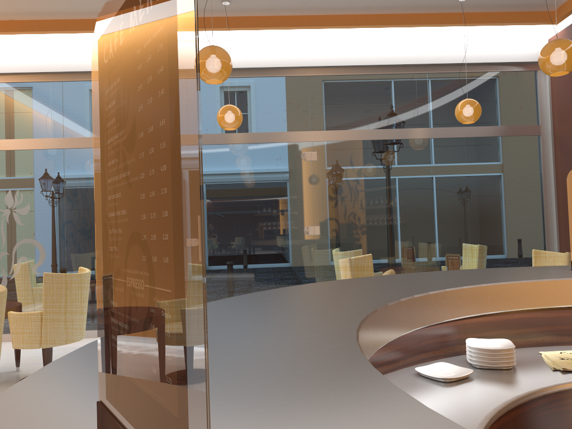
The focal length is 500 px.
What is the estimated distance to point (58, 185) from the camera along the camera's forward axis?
21.4 ft

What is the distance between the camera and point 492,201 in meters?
6.77

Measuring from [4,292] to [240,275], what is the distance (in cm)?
360

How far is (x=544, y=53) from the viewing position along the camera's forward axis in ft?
13.1

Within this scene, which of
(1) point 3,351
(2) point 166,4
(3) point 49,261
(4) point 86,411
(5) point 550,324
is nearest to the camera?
(2) point 166,4

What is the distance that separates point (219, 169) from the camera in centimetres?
663

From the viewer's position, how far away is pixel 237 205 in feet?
21.7

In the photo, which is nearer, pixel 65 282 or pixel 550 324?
pixel 550 324

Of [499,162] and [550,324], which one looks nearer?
[550,324]

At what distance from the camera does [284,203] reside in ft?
21.8

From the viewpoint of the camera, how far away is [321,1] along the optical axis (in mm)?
5867

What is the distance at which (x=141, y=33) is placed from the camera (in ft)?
1.20

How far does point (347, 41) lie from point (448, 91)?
1553 mm

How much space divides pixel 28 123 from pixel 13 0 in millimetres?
1593

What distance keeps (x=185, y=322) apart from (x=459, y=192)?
22.6ft

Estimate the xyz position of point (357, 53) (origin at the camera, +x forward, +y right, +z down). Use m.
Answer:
(6.67, 0.97, -2.16)

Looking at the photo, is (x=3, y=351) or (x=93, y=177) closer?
(x=3, y=351)

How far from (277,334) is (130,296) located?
0.60m

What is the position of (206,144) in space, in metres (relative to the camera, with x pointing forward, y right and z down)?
(6.63, -1.07, -0.93)

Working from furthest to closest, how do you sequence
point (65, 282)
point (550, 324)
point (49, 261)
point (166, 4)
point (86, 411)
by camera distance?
point (49, 261) → point (65, 282) → point (550, 324) → point (86, 411) → point (166, 4)

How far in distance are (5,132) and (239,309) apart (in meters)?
6.48

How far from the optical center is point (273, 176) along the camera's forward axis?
665cm

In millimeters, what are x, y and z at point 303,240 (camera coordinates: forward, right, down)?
(6639, 236, 348)
